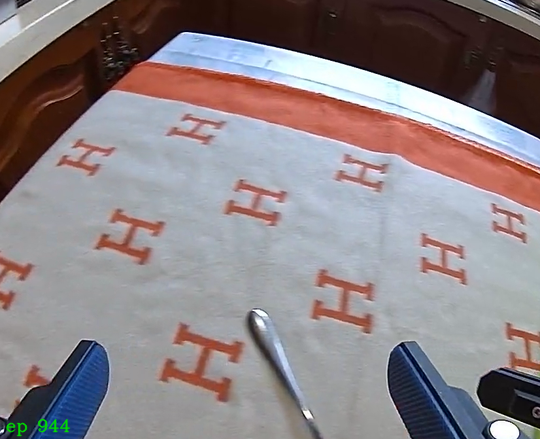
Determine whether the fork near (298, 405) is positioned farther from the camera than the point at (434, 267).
No
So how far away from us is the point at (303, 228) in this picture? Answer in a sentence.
It's roughly 0.335 m from the lens.
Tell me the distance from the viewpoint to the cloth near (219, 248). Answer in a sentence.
The cloth near (219, 248) sits about 0.310 m away.
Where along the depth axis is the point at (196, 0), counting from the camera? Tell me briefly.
About 0.876 m.
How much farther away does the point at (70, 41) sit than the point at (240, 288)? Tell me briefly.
Something like 0.180 m.
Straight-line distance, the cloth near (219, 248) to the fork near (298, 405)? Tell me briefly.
Close to 0.134 m.
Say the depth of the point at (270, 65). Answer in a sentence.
It's about 0.526 m away.
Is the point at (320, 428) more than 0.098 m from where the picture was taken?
Yes
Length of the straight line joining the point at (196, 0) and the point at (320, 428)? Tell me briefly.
Estimated: 0.955 m.
